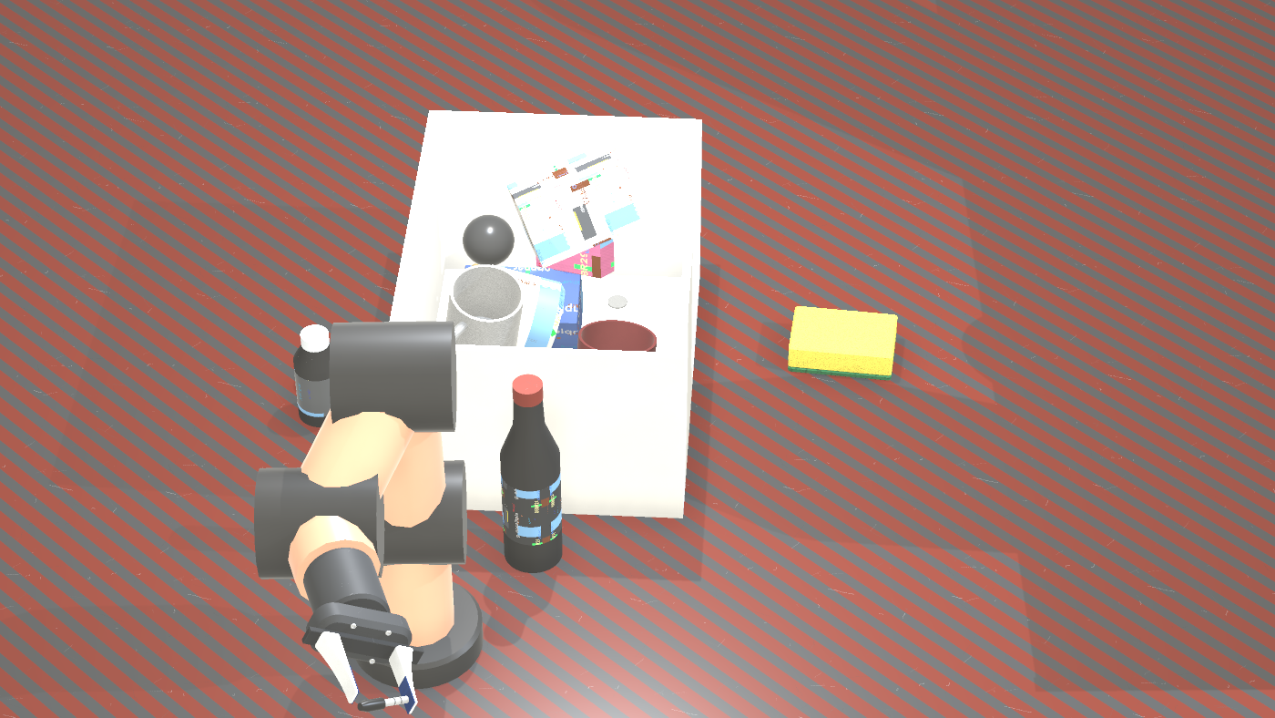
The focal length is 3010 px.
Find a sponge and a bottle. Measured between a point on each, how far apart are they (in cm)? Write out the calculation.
Sponge: at (842, 343), depth ≈ 329.5 cm
Bottle: at (531, 484), depth ≈ 299.6 cm
Difference in the image plane ≈ 35.9 cm
Depth difference = 329.5 − 299.6 = 29.9 cm
Total distance = √(difference in the image plane² + depth difference²) = √(35.9² + 29.9²) = 46.7 cm
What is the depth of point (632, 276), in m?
3.43
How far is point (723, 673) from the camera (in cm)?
297.1
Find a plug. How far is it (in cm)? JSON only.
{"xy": [381, 703], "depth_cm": 251.7}
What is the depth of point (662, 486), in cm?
310.9
